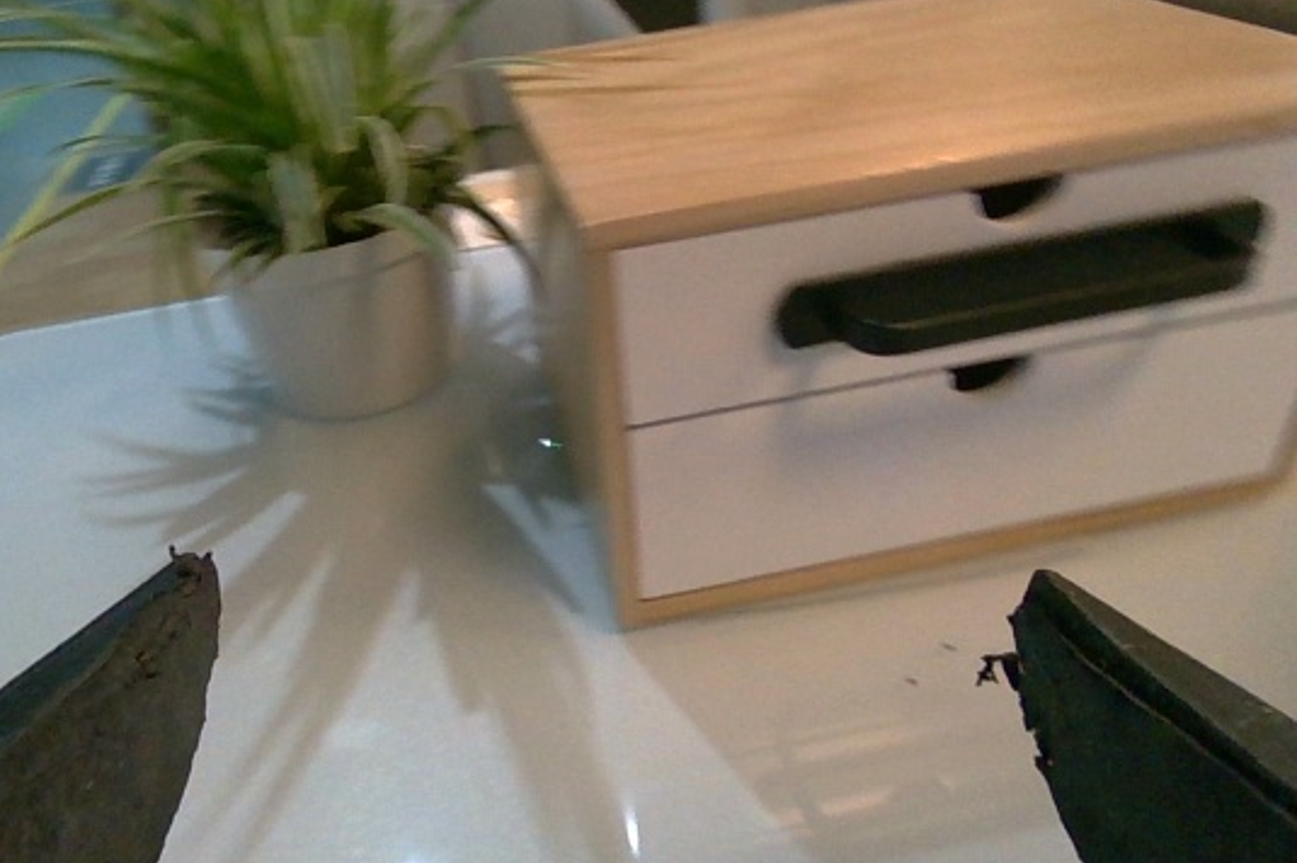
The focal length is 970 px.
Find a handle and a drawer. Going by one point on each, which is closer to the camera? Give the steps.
Handle: pixel (934, 304), depth ~ 35.9 cm
Drawer: pixel (1121, 420), depth ~ 44.1 cm
Compare the depths: 35.9 < 44.1
Answer: handle
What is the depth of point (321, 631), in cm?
49.1
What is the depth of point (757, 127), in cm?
41.2
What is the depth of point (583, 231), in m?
0.350
